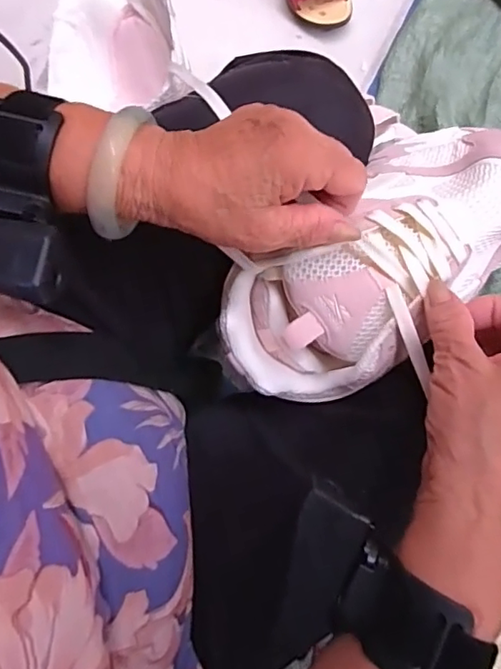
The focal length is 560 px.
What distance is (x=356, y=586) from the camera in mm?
262

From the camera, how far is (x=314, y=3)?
73.8 centimetres

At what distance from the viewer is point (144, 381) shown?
0.37 m

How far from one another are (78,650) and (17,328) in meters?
0.16

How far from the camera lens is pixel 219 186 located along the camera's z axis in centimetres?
25.3

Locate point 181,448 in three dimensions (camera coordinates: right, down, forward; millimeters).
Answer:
(-41, 66, 369)

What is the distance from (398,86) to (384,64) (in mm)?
46

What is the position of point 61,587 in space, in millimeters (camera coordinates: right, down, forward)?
(-73, 95, 247)

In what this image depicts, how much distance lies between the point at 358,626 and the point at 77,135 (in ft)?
0.82

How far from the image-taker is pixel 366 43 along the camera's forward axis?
2.536 ft

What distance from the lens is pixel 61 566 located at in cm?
25.1

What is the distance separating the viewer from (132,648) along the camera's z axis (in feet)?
0.99

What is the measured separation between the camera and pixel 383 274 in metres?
0.31

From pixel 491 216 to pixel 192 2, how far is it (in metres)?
0.70

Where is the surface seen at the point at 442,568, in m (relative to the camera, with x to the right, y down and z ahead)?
(0.082, 0.094, 0.245)

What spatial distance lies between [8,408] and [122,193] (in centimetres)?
10.7

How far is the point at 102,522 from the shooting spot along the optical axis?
0.987 feet
